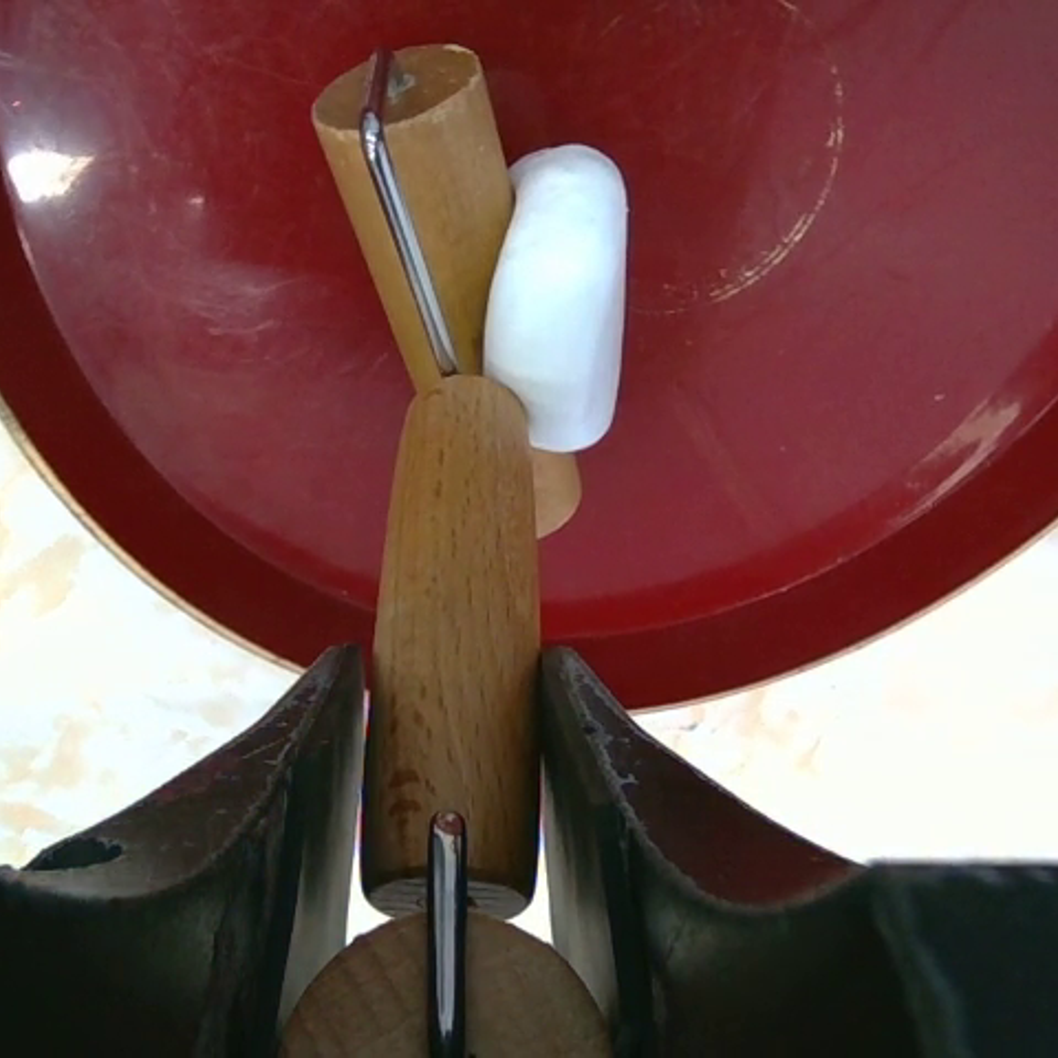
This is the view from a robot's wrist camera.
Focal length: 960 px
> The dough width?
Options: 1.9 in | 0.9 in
0.9 in
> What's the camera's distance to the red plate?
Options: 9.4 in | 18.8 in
9.4 in
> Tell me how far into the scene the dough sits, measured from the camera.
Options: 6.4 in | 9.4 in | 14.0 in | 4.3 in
6.4 in
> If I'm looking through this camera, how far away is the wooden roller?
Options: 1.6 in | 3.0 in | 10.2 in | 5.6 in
5.6 in
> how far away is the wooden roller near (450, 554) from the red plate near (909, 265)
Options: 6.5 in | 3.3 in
6.5 in
